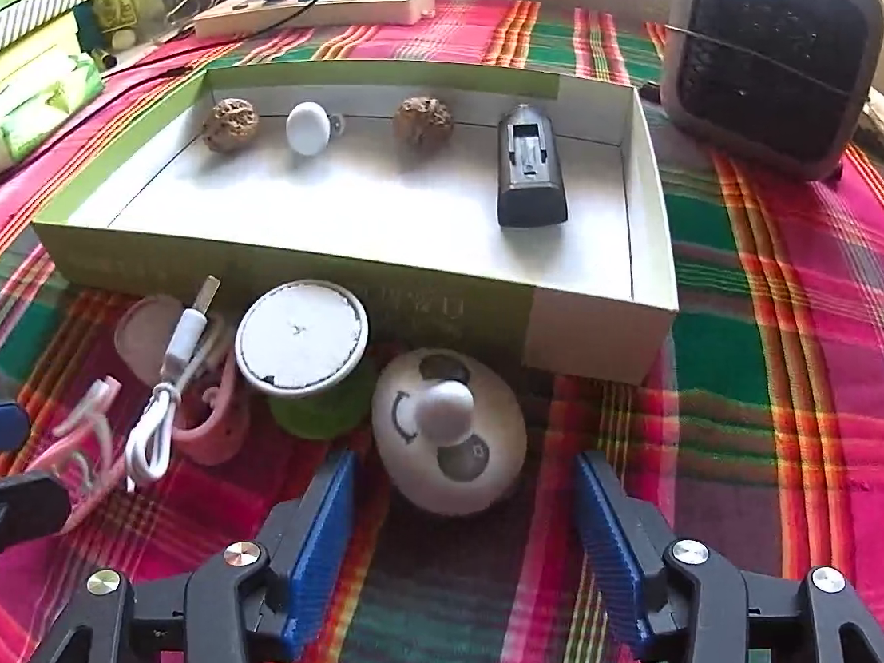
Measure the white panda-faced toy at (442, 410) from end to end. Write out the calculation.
Real size ≈ 4.3 cm
Endpoints: (421, 350), (478, 511)
Size in the image = √((478 − 421)² + (511 − 350)²) = 171 px
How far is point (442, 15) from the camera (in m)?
0.390
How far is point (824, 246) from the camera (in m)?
0.191
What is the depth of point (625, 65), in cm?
32.2
